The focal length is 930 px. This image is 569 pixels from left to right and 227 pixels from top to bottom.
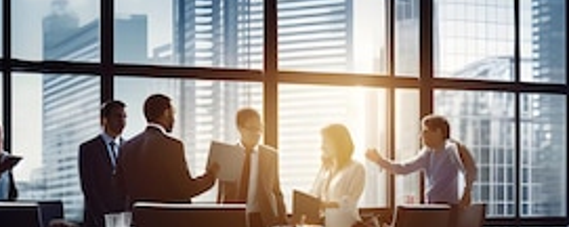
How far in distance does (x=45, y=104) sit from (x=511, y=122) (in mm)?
4753

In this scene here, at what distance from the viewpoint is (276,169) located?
588 cm

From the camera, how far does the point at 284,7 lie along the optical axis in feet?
30.0

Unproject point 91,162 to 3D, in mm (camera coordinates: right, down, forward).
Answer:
(-1227, 316, 5918)

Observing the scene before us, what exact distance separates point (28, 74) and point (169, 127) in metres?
3.51

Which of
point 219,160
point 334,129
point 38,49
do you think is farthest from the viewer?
point 38,49

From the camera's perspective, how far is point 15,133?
26.9ft

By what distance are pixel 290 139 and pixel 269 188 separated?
325cm

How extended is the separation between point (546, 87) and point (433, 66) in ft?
4.28

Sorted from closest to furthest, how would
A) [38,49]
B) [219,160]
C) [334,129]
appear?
[219,160], [334,129], [38,49]

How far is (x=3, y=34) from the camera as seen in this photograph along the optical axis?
26.9 ft

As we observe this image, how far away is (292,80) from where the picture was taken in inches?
357

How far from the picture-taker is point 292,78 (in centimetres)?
907

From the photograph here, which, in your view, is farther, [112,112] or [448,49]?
[448,49]

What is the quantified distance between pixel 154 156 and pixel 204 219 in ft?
4.06

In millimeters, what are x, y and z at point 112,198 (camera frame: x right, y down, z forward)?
(-1078, 535, 5817)

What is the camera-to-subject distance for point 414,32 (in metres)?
9.52

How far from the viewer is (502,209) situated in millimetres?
9620

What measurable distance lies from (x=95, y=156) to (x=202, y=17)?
3.29m

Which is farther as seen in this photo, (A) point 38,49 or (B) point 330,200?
(A) point 38,49

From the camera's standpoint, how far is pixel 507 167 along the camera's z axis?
9.70 m

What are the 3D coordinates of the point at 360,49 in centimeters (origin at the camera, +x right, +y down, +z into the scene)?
(77, -65, 941)

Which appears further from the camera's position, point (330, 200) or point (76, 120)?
point (76, 120)
